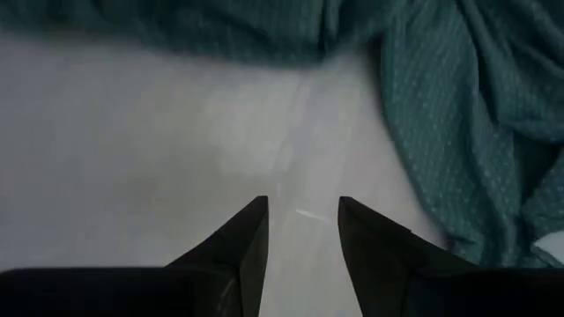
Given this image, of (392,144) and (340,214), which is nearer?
(340,214)

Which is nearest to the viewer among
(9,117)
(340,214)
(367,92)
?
(340,214)

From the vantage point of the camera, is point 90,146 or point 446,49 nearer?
point 90,146

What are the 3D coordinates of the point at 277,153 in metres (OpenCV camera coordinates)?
(-0.005, -0.006, 0.204)

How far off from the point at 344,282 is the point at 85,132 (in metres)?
0.204

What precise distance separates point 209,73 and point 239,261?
0.516 feet

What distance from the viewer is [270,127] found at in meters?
0.203

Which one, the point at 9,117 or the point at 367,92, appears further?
the point at 367,92

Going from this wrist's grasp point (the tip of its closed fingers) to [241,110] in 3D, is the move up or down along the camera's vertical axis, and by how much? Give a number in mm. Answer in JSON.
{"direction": "up", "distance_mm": 54}

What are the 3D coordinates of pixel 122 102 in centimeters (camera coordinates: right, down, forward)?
(-10.1, -3.7, 17.6)

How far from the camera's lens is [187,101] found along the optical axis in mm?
187

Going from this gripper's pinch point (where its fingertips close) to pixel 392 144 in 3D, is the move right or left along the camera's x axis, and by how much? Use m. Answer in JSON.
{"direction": "right", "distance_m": 0.078}

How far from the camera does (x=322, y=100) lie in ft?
0.704

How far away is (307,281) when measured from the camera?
0.685ft

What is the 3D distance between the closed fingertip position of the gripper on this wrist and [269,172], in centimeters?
9.6

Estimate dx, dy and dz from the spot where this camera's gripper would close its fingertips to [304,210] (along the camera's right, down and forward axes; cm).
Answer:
(0.5, 1.7, 9.9)

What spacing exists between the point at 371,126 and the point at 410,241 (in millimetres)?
168

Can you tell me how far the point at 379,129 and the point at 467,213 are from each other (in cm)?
11.4

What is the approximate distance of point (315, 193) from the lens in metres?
0.212

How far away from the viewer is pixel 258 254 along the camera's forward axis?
0.082 m

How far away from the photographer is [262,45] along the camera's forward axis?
0.200 metres

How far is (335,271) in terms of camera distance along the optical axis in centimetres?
21.5

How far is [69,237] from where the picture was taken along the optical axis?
16.7 cm

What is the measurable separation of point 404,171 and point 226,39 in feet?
0.559

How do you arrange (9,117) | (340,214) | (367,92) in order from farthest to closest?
1. (367,92)
2. (9,117)
3. (340,214)

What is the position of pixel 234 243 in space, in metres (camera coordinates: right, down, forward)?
(-0.012, 0.020, 0.070)

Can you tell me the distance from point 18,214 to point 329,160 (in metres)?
0.195
